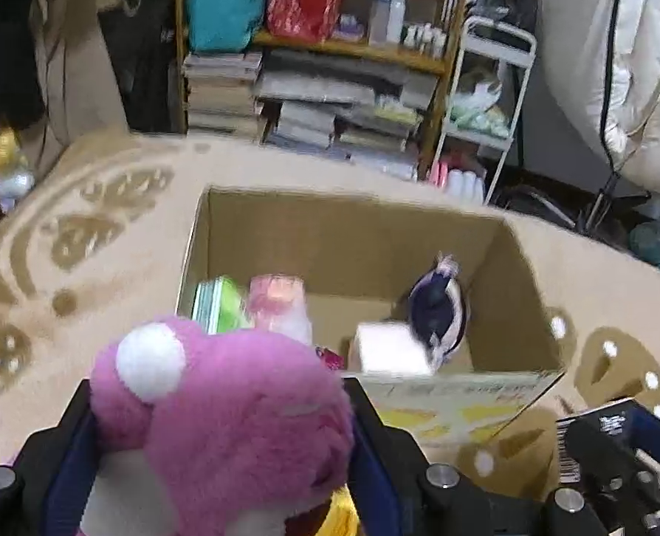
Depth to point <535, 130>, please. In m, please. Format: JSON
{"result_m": 1.361}
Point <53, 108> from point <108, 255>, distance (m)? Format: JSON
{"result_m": 0.834}
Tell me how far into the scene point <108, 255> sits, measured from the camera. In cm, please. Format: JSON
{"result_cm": 39.3}
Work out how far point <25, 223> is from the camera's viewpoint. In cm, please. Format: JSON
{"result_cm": 43.5}
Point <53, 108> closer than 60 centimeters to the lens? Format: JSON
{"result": false}
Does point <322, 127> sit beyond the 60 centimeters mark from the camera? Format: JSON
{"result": true}
